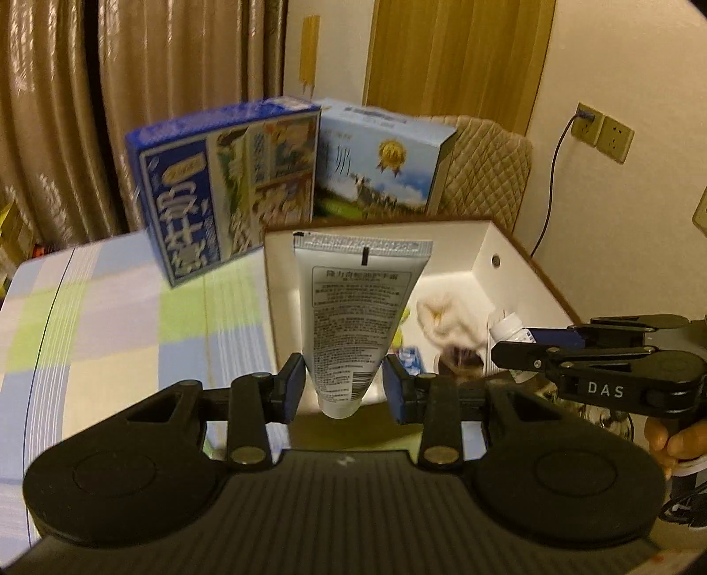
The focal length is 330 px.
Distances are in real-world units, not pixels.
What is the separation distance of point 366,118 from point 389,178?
112mm

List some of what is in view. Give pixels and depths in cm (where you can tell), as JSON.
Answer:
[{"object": "white tube", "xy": [354, 309]}, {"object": "open white box", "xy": [482, 261], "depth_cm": 51.2}, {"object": "checked cloth", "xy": [110, 318], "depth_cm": 39.8}]

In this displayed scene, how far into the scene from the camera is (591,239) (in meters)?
0.661

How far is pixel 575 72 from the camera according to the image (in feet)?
1.806

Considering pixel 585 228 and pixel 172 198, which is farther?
pixel 585 228

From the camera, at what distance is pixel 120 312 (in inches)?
16.16

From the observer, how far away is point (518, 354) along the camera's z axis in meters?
0.193

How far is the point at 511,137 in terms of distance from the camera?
70.8cm

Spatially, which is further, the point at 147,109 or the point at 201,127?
the point at 147,109

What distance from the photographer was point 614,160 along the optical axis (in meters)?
0.539

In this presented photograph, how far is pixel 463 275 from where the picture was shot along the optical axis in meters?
0.542

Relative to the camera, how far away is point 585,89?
0.543 meters

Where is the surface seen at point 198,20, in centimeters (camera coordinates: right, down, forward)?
(-59.0, -104.5, 91.0)

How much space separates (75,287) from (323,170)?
49.5 cm

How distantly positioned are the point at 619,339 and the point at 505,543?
214 mm

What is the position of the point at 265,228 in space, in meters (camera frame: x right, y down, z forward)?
(-0.098, -0.064, 0.392)

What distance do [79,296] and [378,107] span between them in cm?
65.6

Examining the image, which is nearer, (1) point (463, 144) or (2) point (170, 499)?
(2) point (170, 499)
